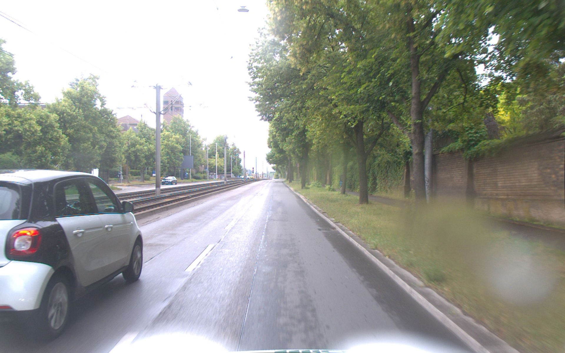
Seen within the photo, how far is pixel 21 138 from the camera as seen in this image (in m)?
33.3

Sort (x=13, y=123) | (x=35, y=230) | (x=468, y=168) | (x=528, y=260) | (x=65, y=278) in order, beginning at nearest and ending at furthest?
(x=35, y=230) < (x=65, y=278) < (x=528, y=260) < (x=468, y=168) < (x=13, y=123)

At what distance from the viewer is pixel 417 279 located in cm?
664

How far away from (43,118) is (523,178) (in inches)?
1274

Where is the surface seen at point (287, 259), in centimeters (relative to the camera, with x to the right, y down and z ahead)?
(0, 148, 852)

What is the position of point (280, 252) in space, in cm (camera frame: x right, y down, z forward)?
(-12, 146, 925)

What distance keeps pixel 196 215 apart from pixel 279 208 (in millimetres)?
5562

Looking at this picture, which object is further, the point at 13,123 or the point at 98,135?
the point at 98,135

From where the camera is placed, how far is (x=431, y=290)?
5962 millimetres

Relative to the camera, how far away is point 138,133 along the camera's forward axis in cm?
7946

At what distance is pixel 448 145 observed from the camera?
67.0ft

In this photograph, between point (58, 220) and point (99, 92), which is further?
point (99, 92)

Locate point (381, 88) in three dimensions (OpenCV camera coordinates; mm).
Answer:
(2911, -2504, 14723)

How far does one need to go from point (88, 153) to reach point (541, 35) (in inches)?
1908

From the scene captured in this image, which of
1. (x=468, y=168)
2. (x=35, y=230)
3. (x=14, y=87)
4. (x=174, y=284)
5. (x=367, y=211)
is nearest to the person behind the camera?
(x=35, y=230)

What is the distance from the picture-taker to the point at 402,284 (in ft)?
22.1

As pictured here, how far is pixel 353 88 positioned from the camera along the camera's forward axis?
15706mm

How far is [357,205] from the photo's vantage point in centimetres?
2084

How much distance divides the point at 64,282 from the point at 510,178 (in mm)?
14629

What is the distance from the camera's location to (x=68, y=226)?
466 cm

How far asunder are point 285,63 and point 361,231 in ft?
33.8

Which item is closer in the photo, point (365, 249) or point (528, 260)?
point (528, 260)

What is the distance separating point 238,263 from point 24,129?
30.0 m
